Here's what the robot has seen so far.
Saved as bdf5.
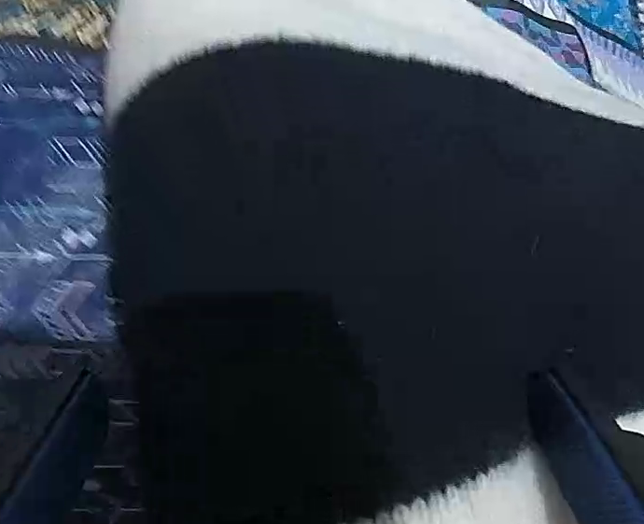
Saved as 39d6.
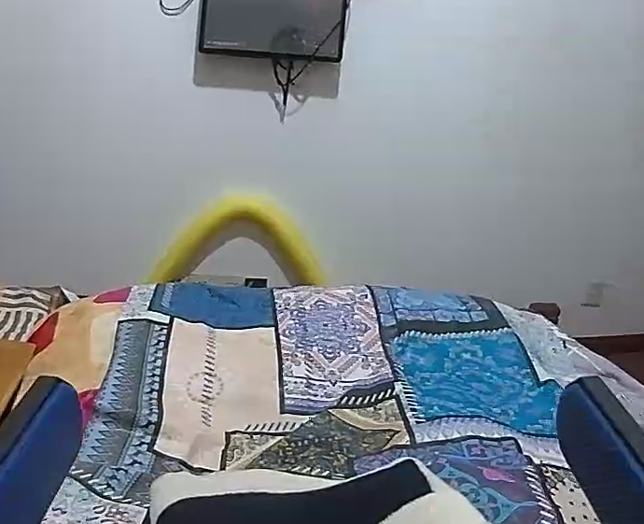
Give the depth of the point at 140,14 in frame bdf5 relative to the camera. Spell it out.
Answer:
five inches
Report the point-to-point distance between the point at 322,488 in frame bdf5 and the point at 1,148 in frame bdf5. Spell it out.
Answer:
five inches
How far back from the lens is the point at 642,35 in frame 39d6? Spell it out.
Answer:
sixty-seven inches
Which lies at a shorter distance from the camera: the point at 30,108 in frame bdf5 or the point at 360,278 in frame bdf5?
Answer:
the point at 360,278 in frame bdf5
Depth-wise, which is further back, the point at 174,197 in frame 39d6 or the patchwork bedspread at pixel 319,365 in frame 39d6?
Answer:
the point at 174,197 in frame 39d6
